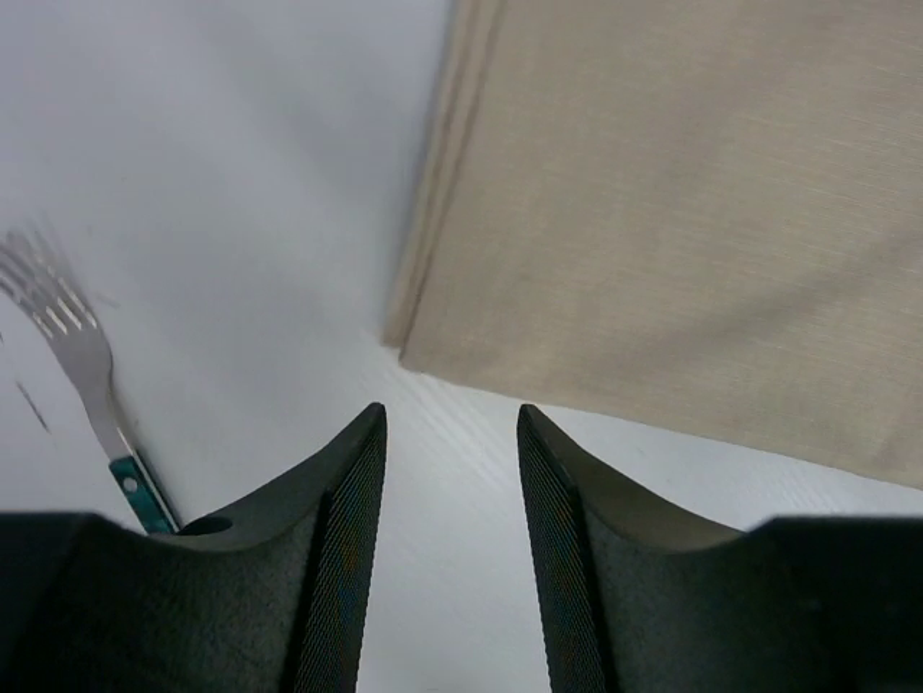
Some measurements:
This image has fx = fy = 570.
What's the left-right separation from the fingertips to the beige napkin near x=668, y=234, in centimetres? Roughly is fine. Right 8 cm.
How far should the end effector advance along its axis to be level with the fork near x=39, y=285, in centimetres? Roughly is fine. 9 cm.
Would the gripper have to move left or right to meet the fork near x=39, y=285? Left.
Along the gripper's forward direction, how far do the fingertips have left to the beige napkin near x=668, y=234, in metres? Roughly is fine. 0.09 m.
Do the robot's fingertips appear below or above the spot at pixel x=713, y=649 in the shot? Above.
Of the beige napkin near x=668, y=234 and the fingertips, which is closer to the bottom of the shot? The fingertips.
